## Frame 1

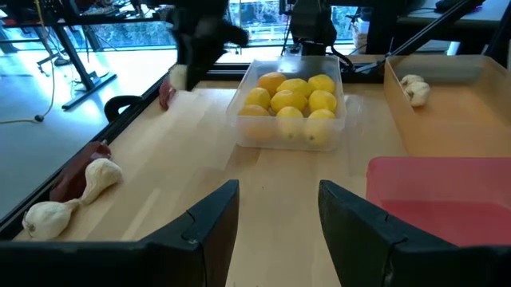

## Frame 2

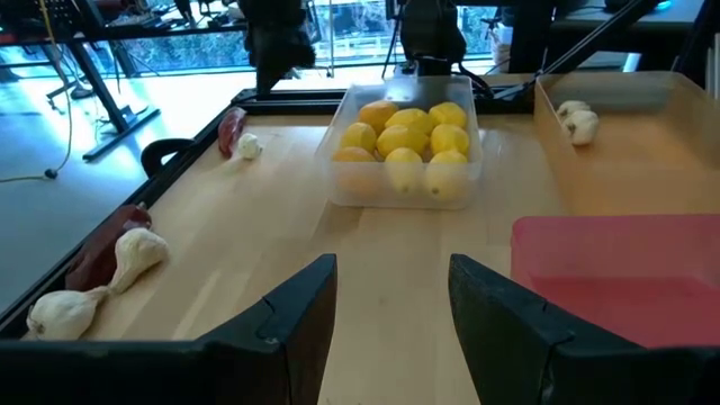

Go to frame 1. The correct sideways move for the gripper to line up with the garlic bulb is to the left.
